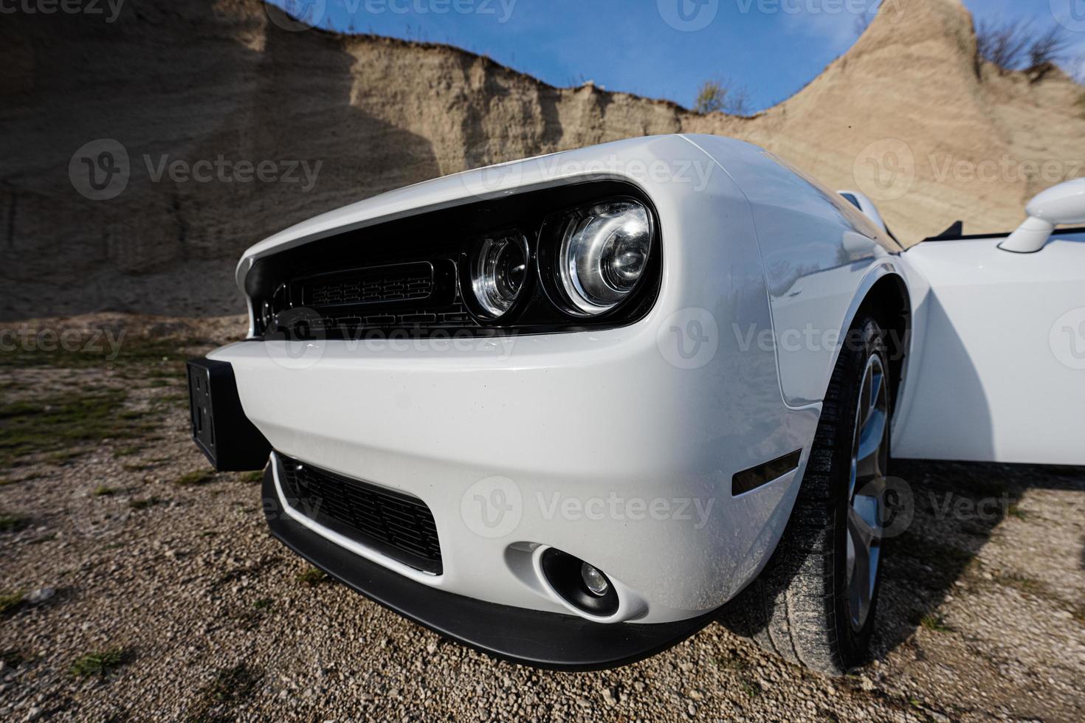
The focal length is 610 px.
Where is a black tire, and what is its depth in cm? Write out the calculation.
Location: (819, 535)
Edge pixels: (793, 662), (865, 314)
Apparent size = sqrt((865 - 793)**2 + (662 - 314)**2) = 355 px
True size ~ 69.6 cm
Distance from the camera = focal length * true size / apparent size = 610 * 69.6 / 355 = 119.6 cm
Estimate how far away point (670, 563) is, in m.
0.950
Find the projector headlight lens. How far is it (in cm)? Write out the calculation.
Location: (604, 254)
Edge pixels: (577, 310), (630, 200)
Apparent size = sqrt((630 - 577)**2 + (310 - 200)**2) = 122 px
True size ~ 19.9 cm
Distance from the camera = focal length * true size / apparent size = 610 * 19.9 / 122 = 99.5 cm
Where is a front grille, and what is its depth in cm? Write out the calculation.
Location: (364, 513)
Edge pixels: (280, 471), (438, 549)
Apparent size = sqrt((438 - 280)**2 + (549 - 471)**2) = 176 px
True size ~ 38.1 cm
Distance from the camera = focal length * true size / apparent size = 610 * 38.1 / 176 = 132.1 cm
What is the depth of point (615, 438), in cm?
86.3
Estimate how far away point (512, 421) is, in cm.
91.0
